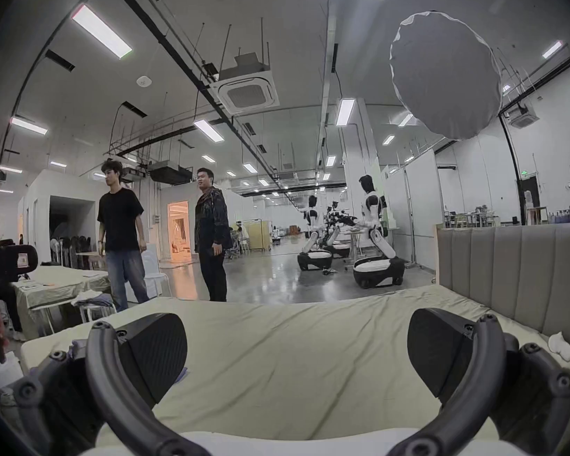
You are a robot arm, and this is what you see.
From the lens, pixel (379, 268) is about 7.9 ft away.
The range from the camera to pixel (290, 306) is 3.5 ft.
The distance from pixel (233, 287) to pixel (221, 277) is 4.4 ft.
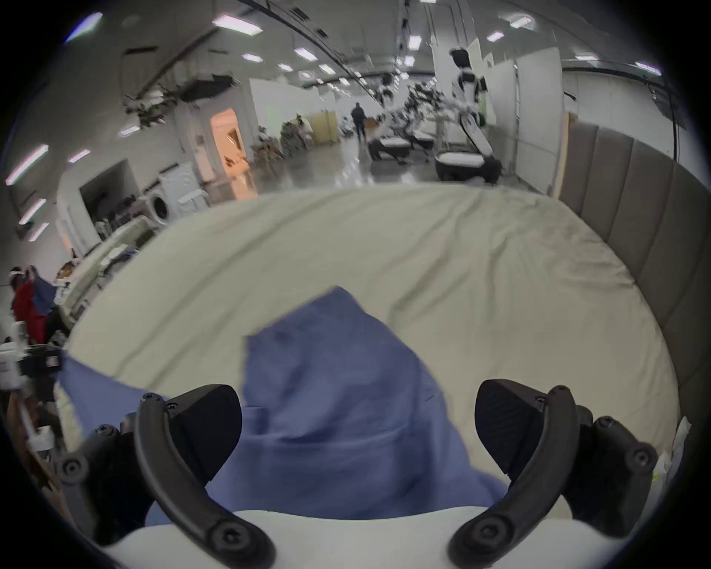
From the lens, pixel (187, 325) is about 1.0 ft away.
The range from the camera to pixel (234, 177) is 16.4 ft.
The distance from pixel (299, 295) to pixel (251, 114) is 25.2 ft.
